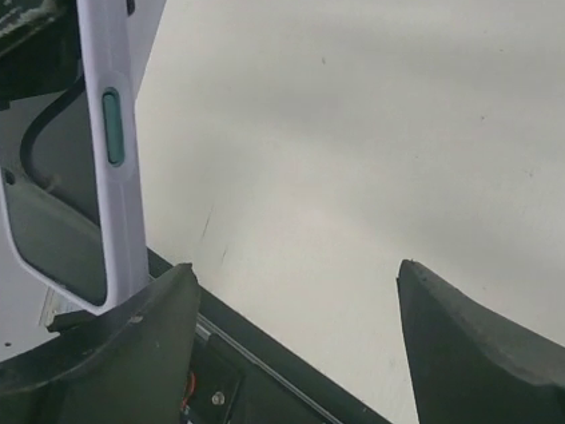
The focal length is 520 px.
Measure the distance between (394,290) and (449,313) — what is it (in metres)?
0.342

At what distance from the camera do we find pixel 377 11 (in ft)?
1.548

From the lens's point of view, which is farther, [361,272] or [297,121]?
[297,121]

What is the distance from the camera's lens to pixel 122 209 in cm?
13.2

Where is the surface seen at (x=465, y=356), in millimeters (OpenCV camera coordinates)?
(31, 24, 86)

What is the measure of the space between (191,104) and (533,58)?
38.9 cm

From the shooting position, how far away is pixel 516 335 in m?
0.089

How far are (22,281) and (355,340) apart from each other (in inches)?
21.77

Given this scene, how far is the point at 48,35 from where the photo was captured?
14.2cm

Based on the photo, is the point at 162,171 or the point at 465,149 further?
the point at 162,171

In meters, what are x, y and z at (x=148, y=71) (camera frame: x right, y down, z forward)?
(-0.176, -0.186, 0.695)

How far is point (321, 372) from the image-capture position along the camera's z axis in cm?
47.3

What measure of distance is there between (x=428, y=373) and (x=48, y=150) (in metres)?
0.119

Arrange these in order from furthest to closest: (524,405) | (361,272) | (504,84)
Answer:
1. (361,272)
2. (504,84)
3. (524,405)

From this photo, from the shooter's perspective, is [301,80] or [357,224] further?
[301,80]

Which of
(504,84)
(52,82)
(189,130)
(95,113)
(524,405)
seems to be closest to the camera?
(524,405)

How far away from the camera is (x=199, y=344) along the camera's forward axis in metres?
0.572

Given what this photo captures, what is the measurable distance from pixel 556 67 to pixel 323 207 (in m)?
0.224

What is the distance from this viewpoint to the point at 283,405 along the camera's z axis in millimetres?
494

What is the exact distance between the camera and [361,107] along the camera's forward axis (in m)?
0.473

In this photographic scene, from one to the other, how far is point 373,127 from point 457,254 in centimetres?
13.6

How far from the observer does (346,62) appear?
19.24 inches

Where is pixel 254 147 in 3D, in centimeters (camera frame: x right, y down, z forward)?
(-2.9, -6.8, 55.5)
